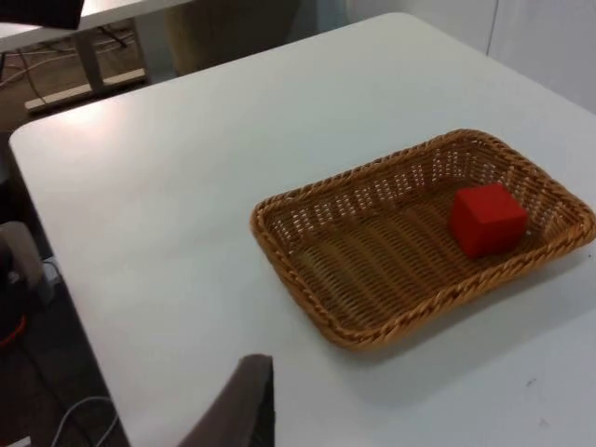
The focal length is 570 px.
The cube located at (486, 219) — depth? I need it in millimetres. A rough figure will do. Spell it out. -> five hundred twenty-eight millimetres
distance from camera to the spot at (571, 186)? I need it in millimetres. A rough figure will do. Spell it out. -> six hundred sixty-three millimetres
What's the camera depth reading for the basket located at (263, 233)? I need it in millimetres. A rough figure will do. Spell it out. -> five hundred twenty-four millimetres
Tell me how far it is between the basket located at (263, 233) and the spot at (469, 341). I need it in millimetres. A rough figure will do. Spell it out. -> two hundred twelve millimetres
How far does the camera sit from the spot at (320, 315)? I need it in millimetres. A rough figure will do. Spell it out. -> four hundred seventy millimetres
how far is the spot at (375, 230) from the spot at (177, 416) in real life
I need it in millimetres. A rough figure will do. Spell it out. -> two hundred seventy-one millimetres
Find which of the spot at (279, 150) and the spot at (469, 341) lies farther from the camera. -> the spot at (279, 150)
Less than 1000 millimetres from the camera: is that where the spot at (375, 230) is? -> yes
